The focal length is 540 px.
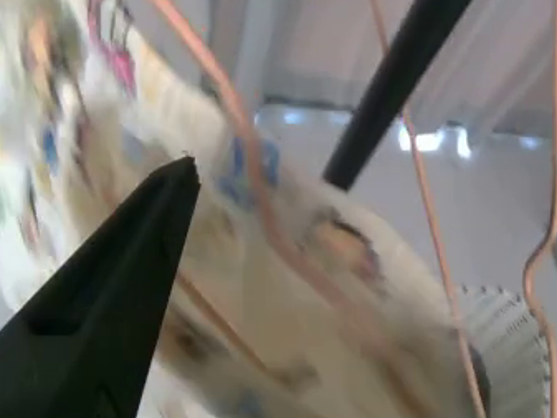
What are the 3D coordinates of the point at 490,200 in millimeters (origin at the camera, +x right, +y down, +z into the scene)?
(593, -23, 1439)

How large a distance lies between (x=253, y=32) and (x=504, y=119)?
0.833 m

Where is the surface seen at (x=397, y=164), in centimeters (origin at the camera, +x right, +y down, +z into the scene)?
(32.2, -12.1, 141.6)

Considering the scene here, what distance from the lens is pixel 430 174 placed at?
1427 millimetres

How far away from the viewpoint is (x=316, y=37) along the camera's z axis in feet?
3.999

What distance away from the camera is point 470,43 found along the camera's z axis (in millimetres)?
1207

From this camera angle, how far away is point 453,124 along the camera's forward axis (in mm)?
1494

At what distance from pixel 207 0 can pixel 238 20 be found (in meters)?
0.074

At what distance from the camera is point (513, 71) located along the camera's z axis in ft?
4.229

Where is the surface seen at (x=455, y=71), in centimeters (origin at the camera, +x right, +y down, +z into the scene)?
(44.5, -34.7, 128.9)

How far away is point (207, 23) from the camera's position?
3.730ft

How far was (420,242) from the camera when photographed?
1.341 m

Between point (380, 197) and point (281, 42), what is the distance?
46.4cm

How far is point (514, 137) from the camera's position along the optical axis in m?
1.557

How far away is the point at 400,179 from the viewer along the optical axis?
1.397 m

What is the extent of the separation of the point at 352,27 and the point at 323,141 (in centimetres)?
31.7

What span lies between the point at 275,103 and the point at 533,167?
2.636 feet
